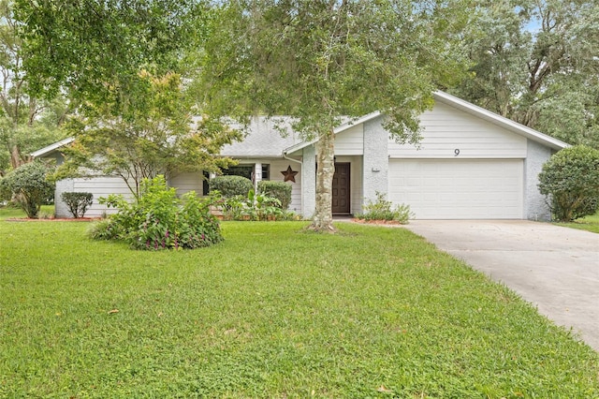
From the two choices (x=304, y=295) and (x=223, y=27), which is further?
(x=223, y=27)

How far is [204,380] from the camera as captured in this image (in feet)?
7.70

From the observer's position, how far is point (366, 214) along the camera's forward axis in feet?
40.9

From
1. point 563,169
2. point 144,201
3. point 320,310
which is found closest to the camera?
point 320,310

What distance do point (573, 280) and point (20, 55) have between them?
854 cm

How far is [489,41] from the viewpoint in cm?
1838

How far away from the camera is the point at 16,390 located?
2.26 m

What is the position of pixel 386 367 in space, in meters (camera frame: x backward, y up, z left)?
(-2.51, -1.13, -0.58)

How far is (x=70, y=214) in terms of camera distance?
45.0ft

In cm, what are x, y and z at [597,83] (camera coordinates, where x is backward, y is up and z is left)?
(-1870, 580, -1495)

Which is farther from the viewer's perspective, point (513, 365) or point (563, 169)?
point (563, 169)

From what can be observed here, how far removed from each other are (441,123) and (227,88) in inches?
318

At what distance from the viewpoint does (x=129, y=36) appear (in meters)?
5.14

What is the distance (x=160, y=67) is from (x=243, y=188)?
7.37 m

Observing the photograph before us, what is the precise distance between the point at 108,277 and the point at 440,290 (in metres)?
4.07

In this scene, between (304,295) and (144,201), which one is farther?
(144,201)

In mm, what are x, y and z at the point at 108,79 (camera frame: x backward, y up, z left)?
(-5645, 1820, 2897)

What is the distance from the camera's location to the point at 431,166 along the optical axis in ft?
44.9

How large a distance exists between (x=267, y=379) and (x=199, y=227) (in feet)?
16.9

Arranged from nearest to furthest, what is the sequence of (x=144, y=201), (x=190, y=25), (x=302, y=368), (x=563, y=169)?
(x=302, y=368), (x=190, y=25), (x=144, y=201), (x=563, y=169)

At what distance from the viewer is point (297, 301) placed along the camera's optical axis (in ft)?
12.6

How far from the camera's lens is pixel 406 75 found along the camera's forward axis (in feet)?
24.0

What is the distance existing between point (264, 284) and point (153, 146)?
27.7 feet
